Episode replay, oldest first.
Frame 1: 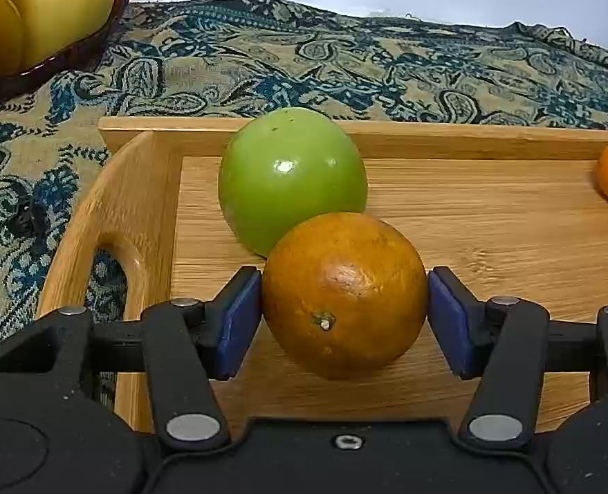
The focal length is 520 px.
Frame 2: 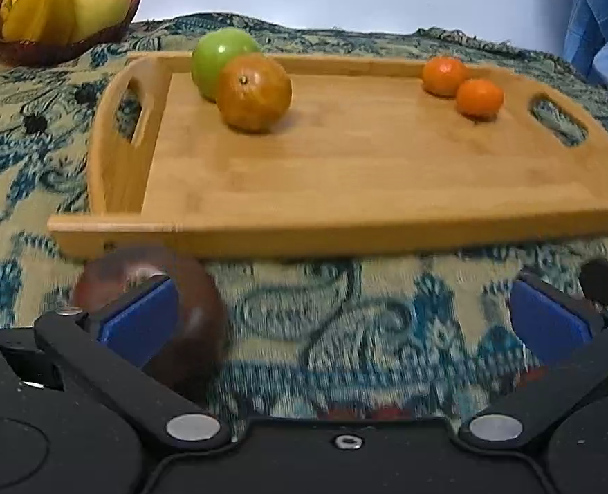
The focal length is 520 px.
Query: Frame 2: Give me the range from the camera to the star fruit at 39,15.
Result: Roughly 45 cm
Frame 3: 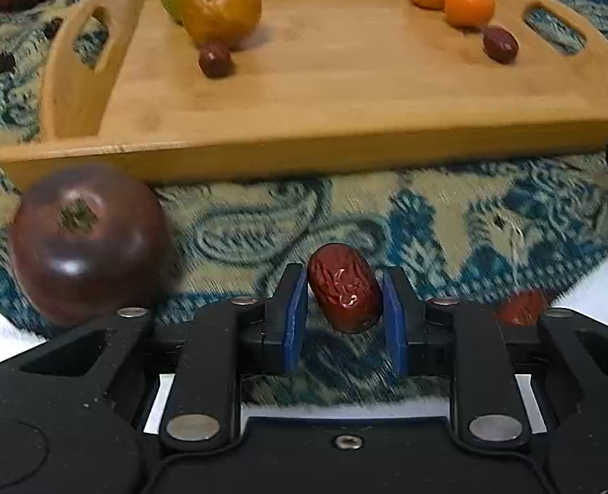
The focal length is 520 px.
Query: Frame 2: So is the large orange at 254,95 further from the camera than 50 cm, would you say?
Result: Nope
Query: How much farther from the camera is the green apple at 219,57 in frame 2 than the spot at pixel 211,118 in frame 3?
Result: 10 cm
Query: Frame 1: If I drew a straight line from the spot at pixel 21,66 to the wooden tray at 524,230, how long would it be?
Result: Roughly 34 cm
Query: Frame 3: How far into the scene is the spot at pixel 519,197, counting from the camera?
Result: Roughly 24 cm
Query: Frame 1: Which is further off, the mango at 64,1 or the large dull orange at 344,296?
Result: The mango
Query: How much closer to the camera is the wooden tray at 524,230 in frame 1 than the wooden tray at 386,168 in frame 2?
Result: 10 cm
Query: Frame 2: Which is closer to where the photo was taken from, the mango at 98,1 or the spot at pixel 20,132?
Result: The spot at pixel 20,132
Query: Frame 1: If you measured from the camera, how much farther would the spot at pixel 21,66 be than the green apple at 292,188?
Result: Roughly 13 cm
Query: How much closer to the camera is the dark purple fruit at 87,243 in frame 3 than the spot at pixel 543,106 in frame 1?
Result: 19 cm
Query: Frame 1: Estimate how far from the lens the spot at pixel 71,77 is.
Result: Roughly 30 cm
